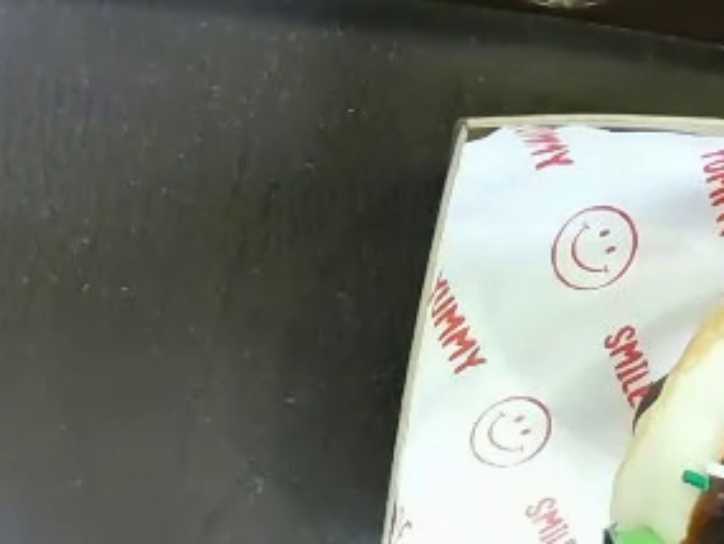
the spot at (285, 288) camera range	8 in.
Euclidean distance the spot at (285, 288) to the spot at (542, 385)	2 in.
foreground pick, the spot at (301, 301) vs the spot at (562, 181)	The spot at (562, 181).
